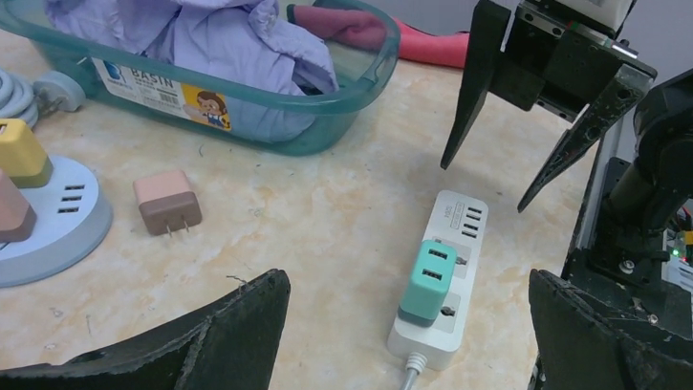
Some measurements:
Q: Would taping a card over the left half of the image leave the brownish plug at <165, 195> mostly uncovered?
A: no
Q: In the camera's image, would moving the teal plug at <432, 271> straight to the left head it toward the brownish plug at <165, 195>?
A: yes
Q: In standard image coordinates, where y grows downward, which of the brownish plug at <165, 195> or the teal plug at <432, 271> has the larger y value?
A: the teal plug
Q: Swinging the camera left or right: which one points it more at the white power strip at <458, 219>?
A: right
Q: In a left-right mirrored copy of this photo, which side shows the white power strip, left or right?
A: left
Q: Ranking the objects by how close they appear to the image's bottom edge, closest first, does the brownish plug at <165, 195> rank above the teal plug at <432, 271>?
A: no
